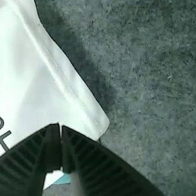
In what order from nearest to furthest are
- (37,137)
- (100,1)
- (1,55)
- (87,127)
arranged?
(37,137) → (1,55) → (87,127) → (100,1)

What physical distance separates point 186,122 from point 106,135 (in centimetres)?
6.7

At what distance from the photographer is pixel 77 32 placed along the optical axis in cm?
24.9

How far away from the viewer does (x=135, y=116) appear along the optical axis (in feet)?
0.850

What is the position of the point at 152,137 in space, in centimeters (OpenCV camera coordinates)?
(4.6, 3.3, 26.2)

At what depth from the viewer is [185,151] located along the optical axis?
0.263 m

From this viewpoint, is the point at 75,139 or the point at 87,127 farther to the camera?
the point at 87,127

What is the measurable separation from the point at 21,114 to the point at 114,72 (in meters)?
0.089

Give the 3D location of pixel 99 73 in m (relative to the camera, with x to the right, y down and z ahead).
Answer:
(0.001, -0.020, 0.254)

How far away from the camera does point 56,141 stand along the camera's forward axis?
0.123m

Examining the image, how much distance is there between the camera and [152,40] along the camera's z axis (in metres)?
0.250

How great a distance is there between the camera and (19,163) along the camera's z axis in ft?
0.341

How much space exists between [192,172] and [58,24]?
0.167m

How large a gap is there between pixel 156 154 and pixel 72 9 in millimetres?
140

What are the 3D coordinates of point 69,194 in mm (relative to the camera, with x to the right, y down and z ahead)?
(-25, 83, 267)

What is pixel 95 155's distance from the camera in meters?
0.112

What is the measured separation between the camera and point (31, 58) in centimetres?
20.3

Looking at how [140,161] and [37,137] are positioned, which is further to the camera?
[140,161]

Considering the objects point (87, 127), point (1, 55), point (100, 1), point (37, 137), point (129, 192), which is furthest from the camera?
point (100, 1)

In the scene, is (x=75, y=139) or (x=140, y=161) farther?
(x=140, y=161)

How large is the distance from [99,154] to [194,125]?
167 mm

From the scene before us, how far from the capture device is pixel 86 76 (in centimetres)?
25.4
